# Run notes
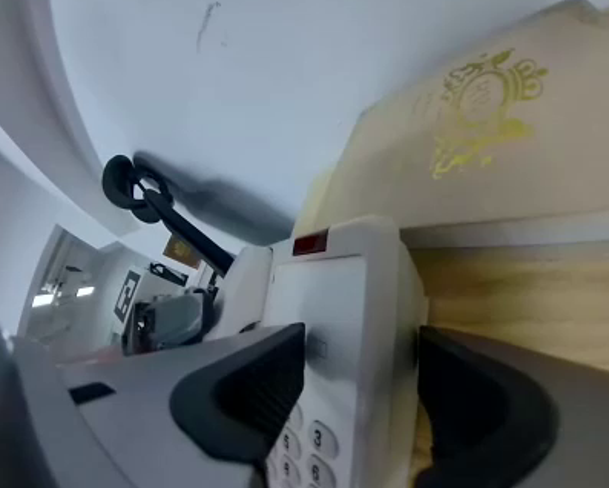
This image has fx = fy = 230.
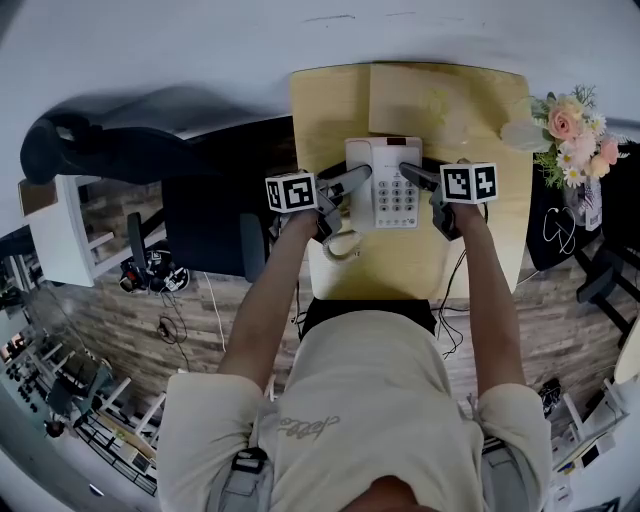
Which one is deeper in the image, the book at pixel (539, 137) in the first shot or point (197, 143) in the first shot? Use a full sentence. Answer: For point (197, 143) in the first shot versus the book at pixel (539, 137) in the first shot, the deeper object is point (197, 143) in the first shot.
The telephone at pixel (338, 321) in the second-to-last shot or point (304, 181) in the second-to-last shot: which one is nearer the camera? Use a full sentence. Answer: Comparing the telephone at pixel (338, 321) in the second-to-last shot with point (304, 181) in the second-to-last shot, the nearer to the camera is the telephone at pixel (338, 321) in the second-to-last shot.
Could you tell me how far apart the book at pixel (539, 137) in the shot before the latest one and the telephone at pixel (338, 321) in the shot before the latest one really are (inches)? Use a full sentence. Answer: Measured in 3D, the distance from the book at pixel (539, 137) in the shot before the latest one to the telephone at pixel (338, 321) in the shot before the latest one is 4.4 inches.
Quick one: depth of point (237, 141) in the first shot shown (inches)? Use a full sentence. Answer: Seen from the camera, point (237, 141) in the first shot shown lies at a depth of 15.6 inches.
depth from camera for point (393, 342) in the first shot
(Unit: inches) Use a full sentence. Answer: By my estimate, point (393, 342) in the first shot is 3.3 inches from the camera.
